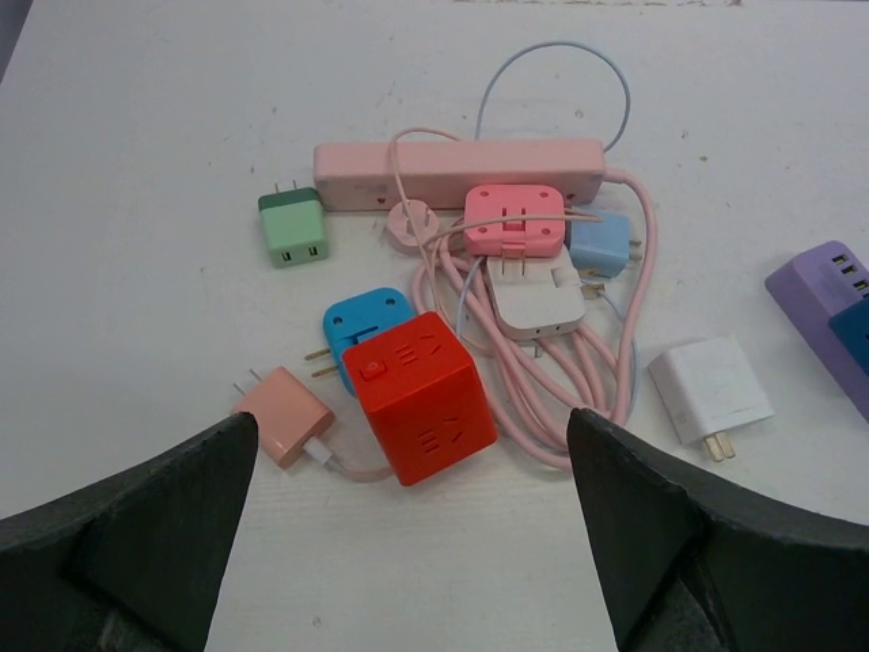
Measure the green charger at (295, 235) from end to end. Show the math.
Actual size ~ 4.9 cm
Edges: (287, 191), (300, 262)
Apparent size = sqrt((300 - 287)**2 + (262 - 191)**2) = 72 px
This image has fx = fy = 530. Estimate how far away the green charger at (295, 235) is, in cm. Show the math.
Distance from the camera = focal length * actual size / apparent size = 530 * 4.9 / 72 = 36.1 cm
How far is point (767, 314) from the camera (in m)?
0.375
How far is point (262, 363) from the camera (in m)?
0.336
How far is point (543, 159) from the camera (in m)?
0.358
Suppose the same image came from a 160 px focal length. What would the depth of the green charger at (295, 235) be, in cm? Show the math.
Distance from the camera = focal length * actual size / apparent size = 160 * 4.9 / 72 = 10.9 cm
